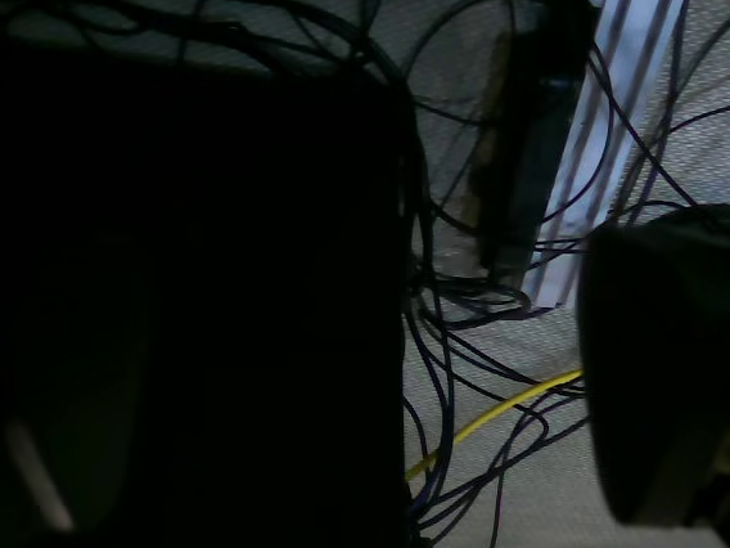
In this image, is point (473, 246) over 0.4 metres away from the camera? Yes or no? Yes.
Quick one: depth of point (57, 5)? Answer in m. 0.681 metres.
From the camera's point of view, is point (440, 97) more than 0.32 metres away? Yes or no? Yes.
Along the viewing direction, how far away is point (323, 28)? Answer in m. 0.675 metres.
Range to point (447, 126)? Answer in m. 0.712 metres.
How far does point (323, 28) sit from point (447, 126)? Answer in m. 0.152 metres.
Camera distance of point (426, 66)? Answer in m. 0.685 metres.
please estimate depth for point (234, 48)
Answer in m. 0.691 metres.
